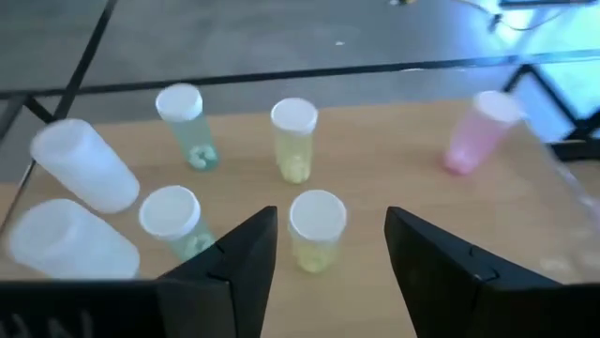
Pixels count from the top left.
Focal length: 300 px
Operator: Viewing this image upside down (turned, not mirrored), which side of the white cap @ (178,102) is the pink bottle @ (494,114) on, right or left?
A) left B) right
Robot: A
Operator: Which of the gripper's sides, left or right, faces away from the white cap @ (178,102) from the wrist camera's view?
A) right B) left
Robot: A
